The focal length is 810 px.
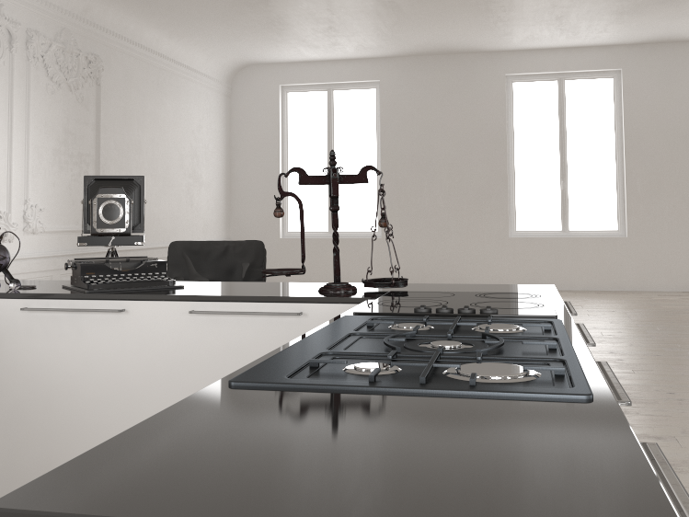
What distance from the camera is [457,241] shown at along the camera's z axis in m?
13.2

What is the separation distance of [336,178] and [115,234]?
414 centimetres

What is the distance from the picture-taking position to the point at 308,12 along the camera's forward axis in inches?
404

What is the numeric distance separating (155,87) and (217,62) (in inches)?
84.5

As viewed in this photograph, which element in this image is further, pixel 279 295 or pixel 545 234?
pixel 545 234

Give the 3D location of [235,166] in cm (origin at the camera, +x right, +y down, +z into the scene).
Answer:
(-187, -159, 1393)

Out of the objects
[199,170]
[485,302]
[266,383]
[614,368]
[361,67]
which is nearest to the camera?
[266,383]

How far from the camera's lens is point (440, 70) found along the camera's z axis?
43.0 feet

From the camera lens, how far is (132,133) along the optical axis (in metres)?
10.4

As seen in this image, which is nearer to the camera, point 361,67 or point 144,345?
point 144,345

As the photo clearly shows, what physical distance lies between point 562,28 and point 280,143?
5039 mm

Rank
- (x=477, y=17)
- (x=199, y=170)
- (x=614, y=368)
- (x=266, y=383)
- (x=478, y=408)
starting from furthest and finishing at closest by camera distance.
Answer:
(x=199, y=170)
(x=477, y=17)
(x=614, y=368)
(x=266, y=383)
(x=478, y=408)

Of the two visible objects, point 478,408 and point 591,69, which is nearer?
point 478,408

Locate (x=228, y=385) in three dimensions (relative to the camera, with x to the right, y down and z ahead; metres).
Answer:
(-0.17, 0.19, 1.22)

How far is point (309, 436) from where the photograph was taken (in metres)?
0.94

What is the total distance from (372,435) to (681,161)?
41.6ft

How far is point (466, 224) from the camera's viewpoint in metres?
13.2

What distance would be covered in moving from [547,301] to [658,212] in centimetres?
1107

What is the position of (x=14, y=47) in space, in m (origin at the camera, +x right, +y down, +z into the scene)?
(-3.25, -2.07, 7.77)

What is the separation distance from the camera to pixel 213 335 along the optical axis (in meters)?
2.67

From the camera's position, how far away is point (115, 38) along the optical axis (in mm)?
9796

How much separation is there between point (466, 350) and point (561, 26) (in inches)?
419

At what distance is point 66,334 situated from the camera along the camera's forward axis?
2.79 meters
